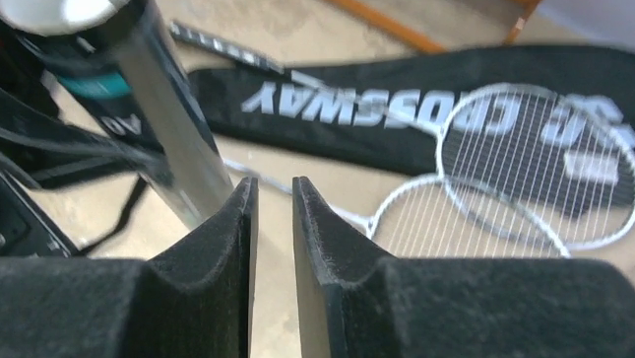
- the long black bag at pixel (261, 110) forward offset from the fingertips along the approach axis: 0.32 metres
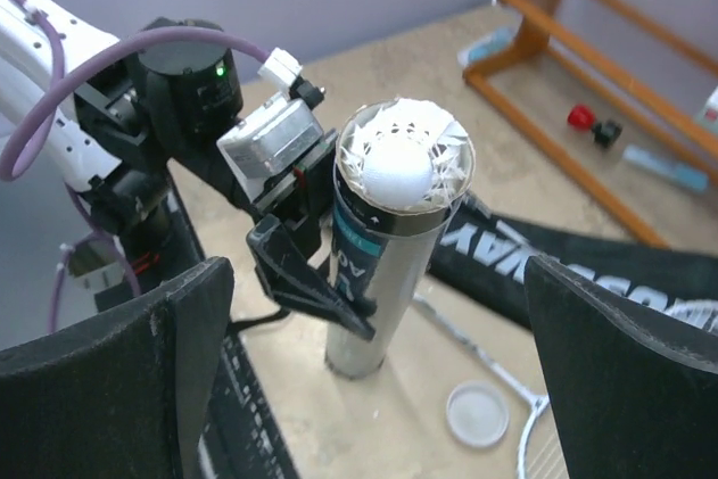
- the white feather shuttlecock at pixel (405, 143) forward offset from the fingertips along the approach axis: 0.06 metres
